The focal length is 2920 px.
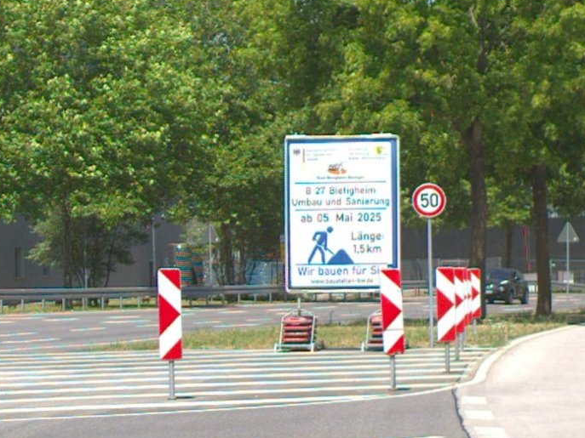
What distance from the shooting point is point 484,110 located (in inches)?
2834

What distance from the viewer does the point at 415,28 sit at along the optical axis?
70350 millimetres

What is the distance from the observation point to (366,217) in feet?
168

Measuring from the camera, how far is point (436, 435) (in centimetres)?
2547
